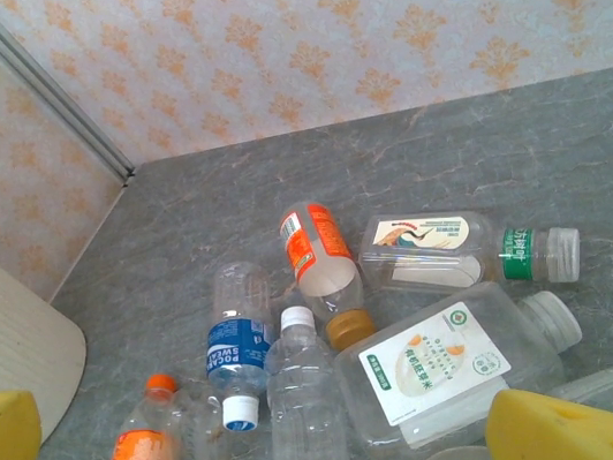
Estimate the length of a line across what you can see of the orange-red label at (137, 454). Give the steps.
Physical span ≈ 5.0 cm
Edge pixels: (113, 453), (170, 456)
Span in the image = √((170 − 113)² + (456 − 453)²) = 57 px
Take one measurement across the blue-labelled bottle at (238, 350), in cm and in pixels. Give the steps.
Physical span ≈ 16.2 cm
Edge pixels: (231, 429), (248, 261)
Span in the image = √((248 − 231)² + (429 − 261)²) = 169 px
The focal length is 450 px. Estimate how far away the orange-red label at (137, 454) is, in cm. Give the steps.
Depth = focal length × physical span / span in the image = 450 × 5.0 / 57 = 39.5 cm
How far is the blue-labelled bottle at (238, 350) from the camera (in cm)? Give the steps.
Depth = focal length × physical span / span in the image = 450 × 16.2 / 169 = 43.1 cm
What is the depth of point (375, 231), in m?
0.401
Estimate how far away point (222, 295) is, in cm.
44.4
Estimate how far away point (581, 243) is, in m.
0.361
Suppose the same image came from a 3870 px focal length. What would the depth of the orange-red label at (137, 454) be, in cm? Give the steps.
Depth = focal length × physical span / span in the image = 3870 × 5.0 / 57 = 339.5 cm
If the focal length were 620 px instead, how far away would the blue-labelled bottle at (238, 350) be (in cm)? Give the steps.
Depth = focal length × physical span / span in the image = 620 × 16.2 / 169 = 59.4 cm
